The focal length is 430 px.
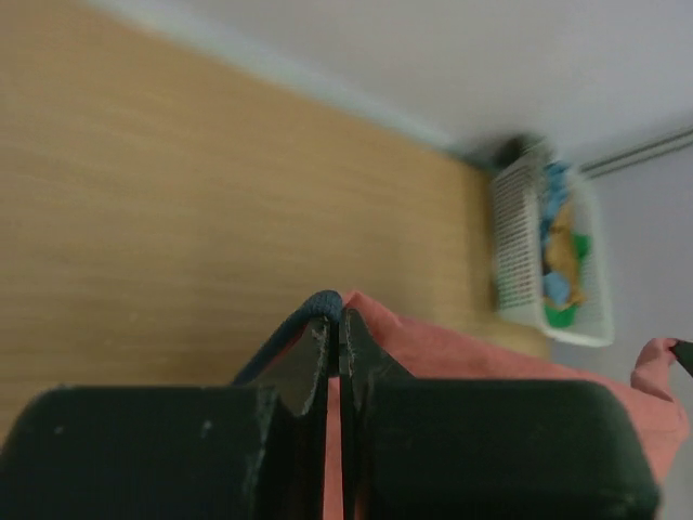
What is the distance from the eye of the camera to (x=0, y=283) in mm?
347

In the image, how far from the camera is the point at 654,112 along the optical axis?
69.7 cm

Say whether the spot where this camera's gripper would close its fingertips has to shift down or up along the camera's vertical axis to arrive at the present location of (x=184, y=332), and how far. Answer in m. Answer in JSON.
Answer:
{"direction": "down", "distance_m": 0.052}

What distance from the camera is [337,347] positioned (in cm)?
11.3

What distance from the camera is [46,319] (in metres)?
0.360

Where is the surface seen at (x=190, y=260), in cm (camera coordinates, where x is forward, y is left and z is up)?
(44.7, 16.6, 0.2)

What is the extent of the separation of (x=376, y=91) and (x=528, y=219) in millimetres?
324

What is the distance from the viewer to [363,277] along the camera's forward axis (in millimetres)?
587

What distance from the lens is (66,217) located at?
385 mm

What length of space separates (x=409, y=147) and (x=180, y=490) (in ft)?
2.353

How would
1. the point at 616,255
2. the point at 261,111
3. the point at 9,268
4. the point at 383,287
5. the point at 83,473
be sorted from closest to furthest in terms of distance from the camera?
the point at 83,473 → the point at 9,268 → the point at 261,111 → the point at 383,287 → the point at 616,255

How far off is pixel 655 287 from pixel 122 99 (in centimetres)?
89.1

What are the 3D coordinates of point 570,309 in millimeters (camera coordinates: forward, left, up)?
(800, -421, -89)

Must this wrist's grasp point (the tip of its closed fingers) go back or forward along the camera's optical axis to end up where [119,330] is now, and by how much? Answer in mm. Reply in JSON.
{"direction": "forward", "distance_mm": 243}

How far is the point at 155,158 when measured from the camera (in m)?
0.446

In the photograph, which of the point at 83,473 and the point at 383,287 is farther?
the point at 383,287

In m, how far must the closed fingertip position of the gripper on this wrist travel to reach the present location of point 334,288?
0.405

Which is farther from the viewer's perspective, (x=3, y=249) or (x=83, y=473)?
(x=3, y=249)

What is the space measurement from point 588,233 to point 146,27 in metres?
0.842

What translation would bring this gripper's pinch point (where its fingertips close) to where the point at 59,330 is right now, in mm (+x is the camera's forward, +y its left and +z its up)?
(215, 247, -41)

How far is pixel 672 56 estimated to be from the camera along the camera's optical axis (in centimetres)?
57.4

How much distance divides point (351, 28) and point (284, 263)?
11.76 inches

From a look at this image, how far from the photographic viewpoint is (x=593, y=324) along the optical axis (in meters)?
0.810

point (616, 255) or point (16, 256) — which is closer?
point (16, 256)

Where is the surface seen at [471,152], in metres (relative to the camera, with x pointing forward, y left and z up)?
(0.811, -0.237, 0.211)

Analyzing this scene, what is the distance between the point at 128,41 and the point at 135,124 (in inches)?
3.79

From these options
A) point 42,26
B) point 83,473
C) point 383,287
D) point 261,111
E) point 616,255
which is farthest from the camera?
point 616,255
